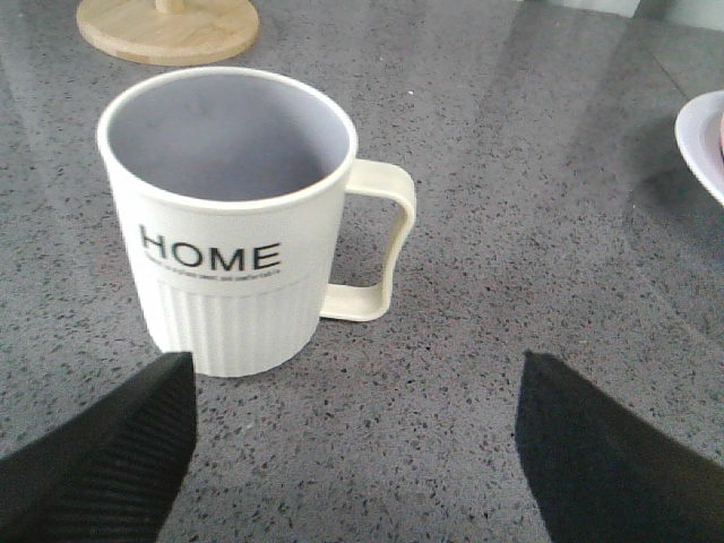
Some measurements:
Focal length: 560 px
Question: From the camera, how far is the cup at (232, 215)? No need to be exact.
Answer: 6 inches

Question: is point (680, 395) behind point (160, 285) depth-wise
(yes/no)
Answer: yes

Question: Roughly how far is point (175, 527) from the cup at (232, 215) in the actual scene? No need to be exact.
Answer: 4 inches

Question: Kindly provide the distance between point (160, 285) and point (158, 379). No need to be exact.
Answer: 4 inches

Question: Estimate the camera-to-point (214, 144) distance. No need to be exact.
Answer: 9 inches

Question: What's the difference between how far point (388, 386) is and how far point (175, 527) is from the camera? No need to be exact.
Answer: 2 inches

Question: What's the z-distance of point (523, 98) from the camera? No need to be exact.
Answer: 17 inches

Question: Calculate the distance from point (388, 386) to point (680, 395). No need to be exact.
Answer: 5 inches

